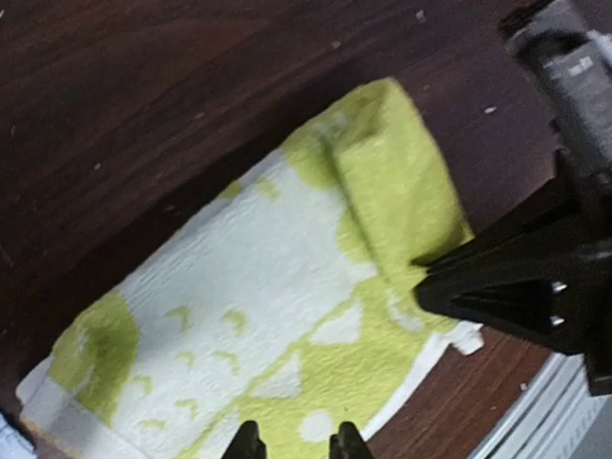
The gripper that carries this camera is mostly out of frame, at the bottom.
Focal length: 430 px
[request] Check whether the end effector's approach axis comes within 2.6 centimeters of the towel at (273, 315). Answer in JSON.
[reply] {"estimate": true}
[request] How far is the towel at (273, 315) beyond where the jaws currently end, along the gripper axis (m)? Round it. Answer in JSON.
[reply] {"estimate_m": 0.06}
